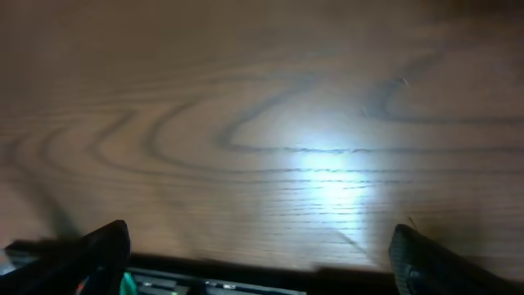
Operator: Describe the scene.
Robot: A brown wooden surface fills most of the view, with a bright patch of light reflecting off it. Dark gripper fingers show at the bottom left and bottom right corners, with a dark strip of hardware along the bottom edge.
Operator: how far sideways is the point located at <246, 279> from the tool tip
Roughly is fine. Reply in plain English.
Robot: 16 mm to the left to line up with the point located at <246, 279>.
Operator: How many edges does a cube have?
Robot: A cube has 12 edges.
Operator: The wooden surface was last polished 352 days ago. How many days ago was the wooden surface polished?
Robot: The wooden surface was last polished 352 days ago.
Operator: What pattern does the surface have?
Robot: Dark, curving wood grain lines
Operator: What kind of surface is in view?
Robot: It is a brown wooden surface, like a tabletop.
